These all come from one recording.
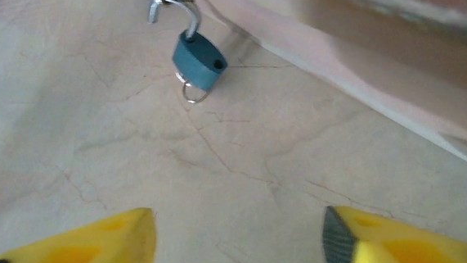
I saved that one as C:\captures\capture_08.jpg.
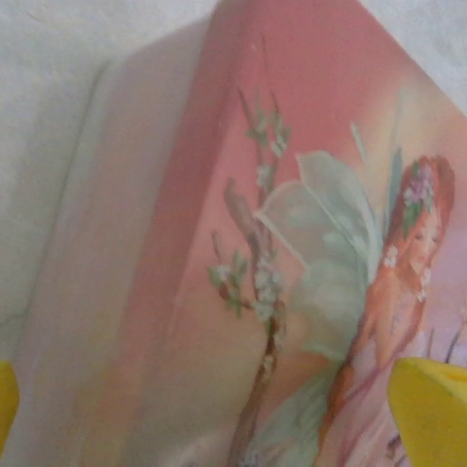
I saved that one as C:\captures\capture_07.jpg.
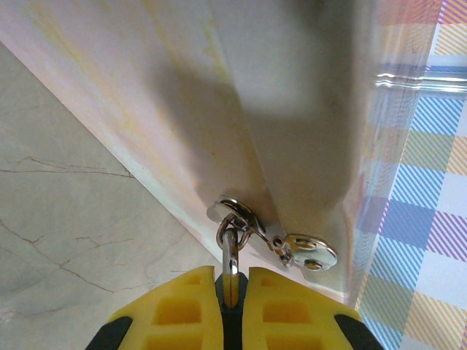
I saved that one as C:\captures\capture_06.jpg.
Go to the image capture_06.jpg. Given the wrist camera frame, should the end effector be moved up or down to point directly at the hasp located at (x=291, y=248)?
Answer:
Up.
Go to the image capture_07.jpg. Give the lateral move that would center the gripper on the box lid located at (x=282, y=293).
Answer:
Right by 0.6 in.
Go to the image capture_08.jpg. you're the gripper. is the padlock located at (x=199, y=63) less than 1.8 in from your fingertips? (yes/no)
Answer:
No.
